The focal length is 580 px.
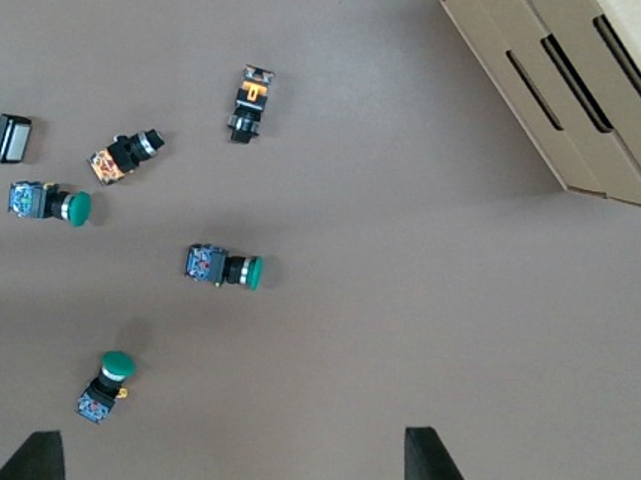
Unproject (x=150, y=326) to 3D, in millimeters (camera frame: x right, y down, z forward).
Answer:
(-193, 98, 644)

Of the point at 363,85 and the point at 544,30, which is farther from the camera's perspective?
the point at 363,85

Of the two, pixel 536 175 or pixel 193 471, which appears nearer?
pixel 536 175

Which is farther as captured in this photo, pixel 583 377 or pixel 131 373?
pixel 583 377

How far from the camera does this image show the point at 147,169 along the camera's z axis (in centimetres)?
61.1

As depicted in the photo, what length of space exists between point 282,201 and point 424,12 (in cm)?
24.2

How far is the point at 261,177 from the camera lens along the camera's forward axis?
24.36 inches

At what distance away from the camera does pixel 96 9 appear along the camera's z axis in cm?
57.8

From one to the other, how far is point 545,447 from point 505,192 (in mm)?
303

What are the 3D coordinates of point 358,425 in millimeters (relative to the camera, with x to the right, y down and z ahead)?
(43, 214, 678)

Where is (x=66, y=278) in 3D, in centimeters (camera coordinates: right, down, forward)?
(-28.5, 4.4, 62.9)

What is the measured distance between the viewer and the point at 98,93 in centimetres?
59.3

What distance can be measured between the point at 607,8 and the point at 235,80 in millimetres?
355

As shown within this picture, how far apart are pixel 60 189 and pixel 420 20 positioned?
1.380ft

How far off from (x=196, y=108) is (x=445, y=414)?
44.2 centimetres

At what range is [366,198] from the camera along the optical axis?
0.628 meters

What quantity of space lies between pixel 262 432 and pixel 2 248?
363mm

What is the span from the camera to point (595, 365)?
26.58 inches

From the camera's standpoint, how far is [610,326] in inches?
26.27

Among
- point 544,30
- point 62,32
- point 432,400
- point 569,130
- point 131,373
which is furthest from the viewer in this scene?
point 432,400

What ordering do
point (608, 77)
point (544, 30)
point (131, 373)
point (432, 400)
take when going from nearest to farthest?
point (608, 77) < point (544, 30) < point (131, 373) < point (432, 400)

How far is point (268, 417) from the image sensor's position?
0.672m

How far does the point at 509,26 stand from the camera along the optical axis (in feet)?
1.606
